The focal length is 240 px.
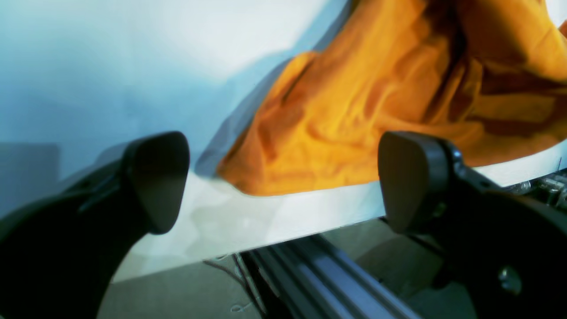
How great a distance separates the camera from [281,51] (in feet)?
0.423

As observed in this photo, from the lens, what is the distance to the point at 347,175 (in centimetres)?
17.4

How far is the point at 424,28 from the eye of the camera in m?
0.176

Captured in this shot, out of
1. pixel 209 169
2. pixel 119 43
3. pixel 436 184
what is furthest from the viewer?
pixel 209 169

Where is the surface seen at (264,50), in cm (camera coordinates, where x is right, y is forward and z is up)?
(-1.2, 12.4, 5.7)

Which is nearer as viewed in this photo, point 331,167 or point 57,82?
point 57,82

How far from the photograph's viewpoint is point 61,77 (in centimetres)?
8.6

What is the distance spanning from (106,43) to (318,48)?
0.102 metres

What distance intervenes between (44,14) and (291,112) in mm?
103

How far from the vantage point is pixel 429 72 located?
0.190 m

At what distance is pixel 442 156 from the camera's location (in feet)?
0.213

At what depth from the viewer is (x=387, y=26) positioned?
0.496ft

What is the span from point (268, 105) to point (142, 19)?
65mm

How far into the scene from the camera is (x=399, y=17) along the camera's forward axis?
0.514 ft

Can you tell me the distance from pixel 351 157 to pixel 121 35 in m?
0.142

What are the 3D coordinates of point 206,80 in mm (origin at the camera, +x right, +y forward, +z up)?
(-38, 112, 38)

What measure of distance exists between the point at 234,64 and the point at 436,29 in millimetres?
162

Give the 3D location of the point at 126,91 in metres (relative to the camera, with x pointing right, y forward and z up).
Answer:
(-0.065, 0.097, 0.028)

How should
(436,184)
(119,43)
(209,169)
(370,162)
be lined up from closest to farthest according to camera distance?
(436,184)
(119,43)
(209,169)
(370,162)

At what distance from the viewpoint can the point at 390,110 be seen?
181 mm

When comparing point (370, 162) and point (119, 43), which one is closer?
point (119, 43)

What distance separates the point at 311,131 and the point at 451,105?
0.152 metres
